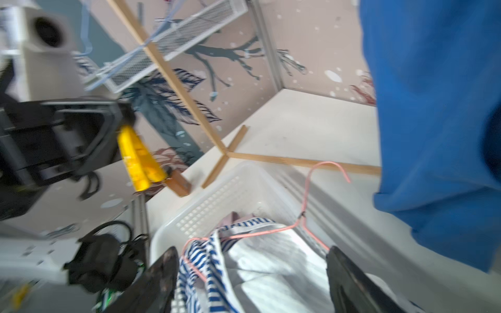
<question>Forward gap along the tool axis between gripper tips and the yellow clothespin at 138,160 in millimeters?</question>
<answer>71 mm.</answer>
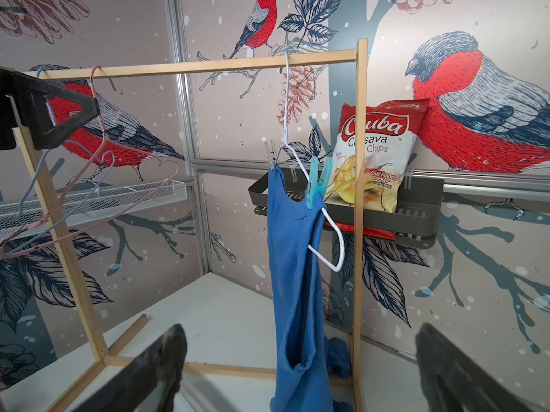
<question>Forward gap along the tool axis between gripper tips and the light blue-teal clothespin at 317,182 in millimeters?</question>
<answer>172 mm.</answer>
